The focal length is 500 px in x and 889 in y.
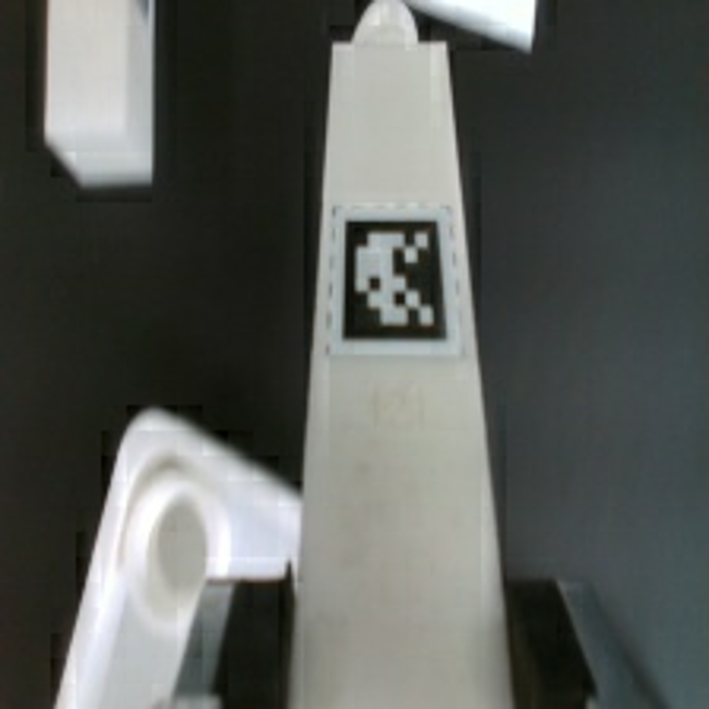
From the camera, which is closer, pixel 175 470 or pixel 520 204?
pixel 175 470

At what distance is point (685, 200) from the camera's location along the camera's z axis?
238 mm

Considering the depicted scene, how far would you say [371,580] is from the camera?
79 millimetres

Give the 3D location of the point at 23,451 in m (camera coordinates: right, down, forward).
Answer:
(-0.139, 0.024, 0.207)

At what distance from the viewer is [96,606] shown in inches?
7.77

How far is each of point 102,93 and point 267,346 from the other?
0.283 ft

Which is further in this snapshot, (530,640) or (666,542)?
(666,542)

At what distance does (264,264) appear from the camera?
0.727 feet

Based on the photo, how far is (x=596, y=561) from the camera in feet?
0.722

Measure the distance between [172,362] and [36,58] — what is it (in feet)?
0.326

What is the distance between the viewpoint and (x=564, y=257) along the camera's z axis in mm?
231

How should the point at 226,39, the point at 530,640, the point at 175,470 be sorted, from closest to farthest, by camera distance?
1. the point at 530,640
2. the point at 175,470
3. the point at 226,39

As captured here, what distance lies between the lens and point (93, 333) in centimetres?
21.4

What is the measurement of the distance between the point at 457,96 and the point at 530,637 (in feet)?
0.601

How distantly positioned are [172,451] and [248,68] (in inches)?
4.02

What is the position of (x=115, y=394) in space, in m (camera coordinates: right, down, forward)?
(-0.103, 0.011, 0.212)

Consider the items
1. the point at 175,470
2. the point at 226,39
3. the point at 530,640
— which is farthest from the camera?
the point at 226,39

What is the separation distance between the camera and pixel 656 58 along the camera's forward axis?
0.800ft

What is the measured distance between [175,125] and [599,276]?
0.197m

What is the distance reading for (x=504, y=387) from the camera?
8.82 inches

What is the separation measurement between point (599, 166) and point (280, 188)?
0.150 m

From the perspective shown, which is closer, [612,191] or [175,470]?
[175,470]

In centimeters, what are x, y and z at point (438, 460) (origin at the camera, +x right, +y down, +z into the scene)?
(1.3, 1.1, 8.5)
